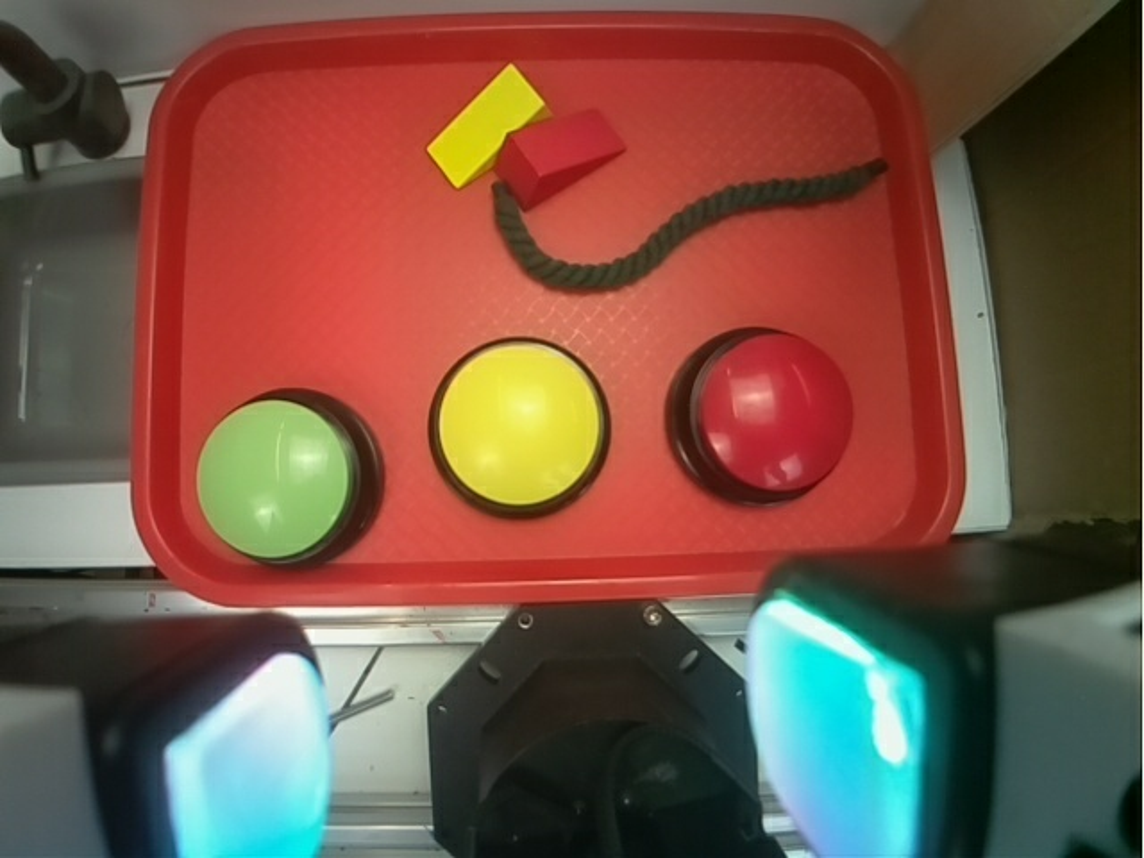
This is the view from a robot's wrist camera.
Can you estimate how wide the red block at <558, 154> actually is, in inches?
about 1.3 inches

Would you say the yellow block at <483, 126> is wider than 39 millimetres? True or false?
false

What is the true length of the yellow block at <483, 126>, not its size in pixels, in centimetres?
about 6.3 centimetres

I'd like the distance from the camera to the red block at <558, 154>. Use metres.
about 0.291 metres

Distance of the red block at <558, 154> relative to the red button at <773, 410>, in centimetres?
about 16.3 centimetres

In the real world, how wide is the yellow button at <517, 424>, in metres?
about 0.078 metres

